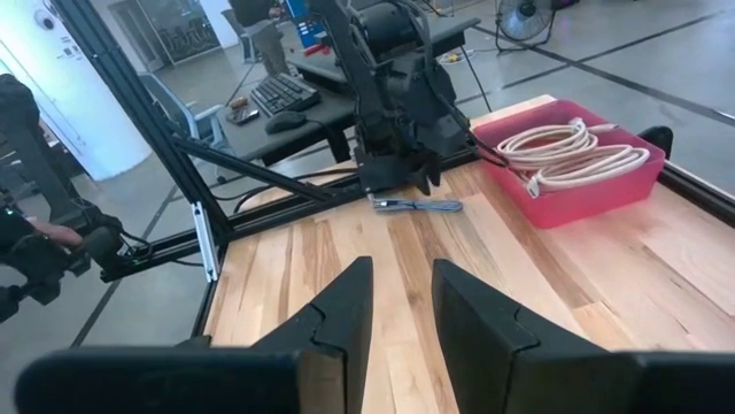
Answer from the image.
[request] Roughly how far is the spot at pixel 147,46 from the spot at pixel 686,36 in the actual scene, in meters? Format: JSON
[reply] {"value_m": 5.786}
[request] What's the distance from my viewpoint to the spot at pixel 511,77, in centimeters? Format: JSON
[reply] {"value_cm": 334.1}
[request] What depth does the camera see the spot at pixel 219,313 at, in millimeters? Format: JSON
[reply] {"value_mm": 609}
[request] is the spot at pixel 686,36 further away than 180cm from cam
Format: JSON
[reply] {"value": true}
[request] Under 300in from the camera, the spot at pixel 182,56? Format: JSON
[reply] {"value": true}
